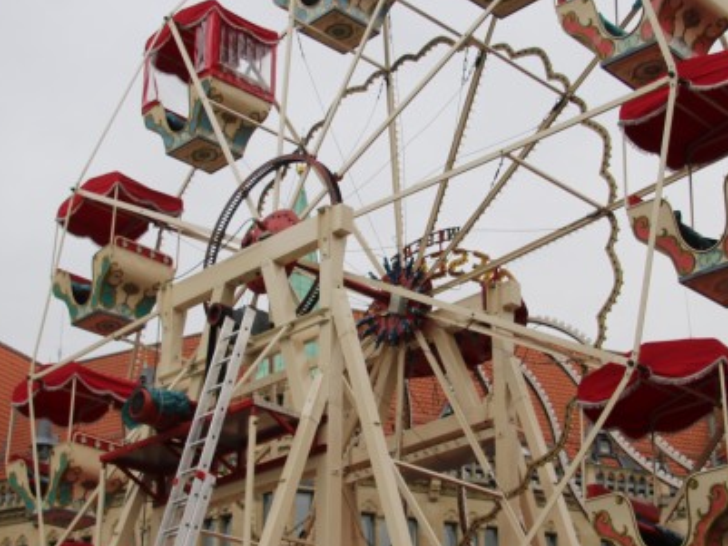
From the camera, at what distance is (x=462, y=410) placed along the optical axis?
1694cm

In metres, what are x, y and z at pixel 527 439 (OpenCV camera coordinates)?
(1.84, 1.88, 17.05)

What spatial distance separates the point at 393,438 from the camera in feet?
59.5

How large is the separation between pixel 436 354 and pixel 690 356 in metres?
4.43

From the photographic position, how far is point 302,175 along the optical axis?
18516 mm

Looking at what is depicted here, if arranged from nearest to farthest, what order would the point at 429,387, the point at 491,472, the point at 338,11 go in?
1. the point at 491,472
2. the point at 338,11
3. the point at 429,387

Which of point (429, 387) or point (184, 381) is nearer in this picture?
point (184, 381)

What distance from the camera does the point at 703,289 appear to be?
15.3m

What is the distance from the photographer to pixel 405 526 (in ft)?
44.0

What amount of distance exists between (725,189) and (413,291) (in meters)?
3.63

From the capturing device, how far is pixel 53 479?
19.5 meters

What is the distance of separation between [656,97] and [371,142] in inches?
170

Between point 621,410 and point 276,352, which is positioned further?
point 276,352

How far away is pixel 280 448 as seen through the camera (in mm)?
16931

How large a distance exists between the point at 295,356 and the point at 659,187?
13.3 feet

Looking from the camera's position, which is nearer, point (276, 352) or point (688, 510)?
point (688, 510)

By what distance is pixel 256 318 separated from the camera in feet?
55.8

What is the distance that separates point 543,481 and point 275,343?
3.28 metres

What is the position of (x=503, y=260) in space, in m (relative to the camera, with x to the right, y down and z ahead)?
(1.62, -0.15, 17.55)

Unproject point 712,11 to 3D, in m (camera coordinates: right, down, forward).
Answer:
(3.92, -2.94, 17.12)

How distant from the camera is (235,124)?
2122 centimetres

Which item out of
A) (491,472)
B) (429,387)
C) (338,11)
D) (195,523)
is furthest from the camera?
(429,387)

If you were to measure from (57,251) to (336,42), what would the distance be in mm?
4944
